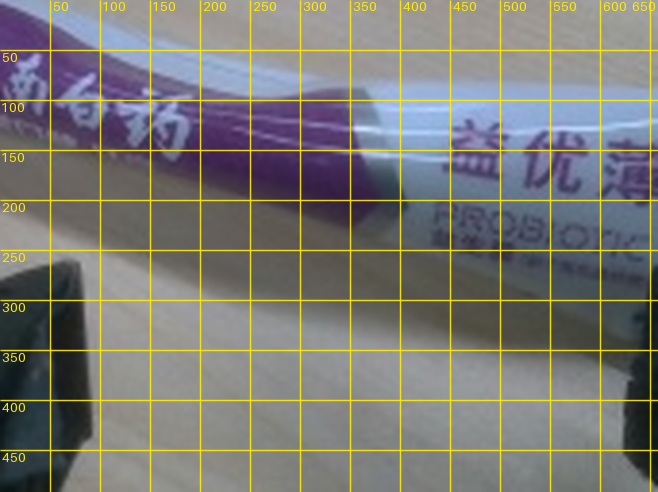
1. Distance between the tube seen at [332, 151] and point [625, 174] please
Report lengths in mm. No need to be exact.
39
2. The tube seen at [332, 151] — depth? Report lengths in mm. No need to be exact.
120
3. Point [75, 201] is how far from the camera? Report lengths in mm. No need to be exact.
159
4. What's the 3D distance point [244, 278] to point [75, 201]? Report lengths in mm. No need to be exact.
39
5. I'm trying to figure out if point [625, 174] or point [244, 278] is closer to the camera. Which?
point [625, 174]
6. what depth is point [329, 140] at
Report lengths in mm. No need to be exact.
120
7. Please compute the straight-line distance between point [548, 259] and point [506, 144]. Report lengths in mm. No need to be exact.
18
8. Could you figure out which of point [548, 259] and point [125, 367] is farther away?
point [125, 367]
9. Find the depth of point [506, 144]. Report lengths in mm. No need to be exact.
115
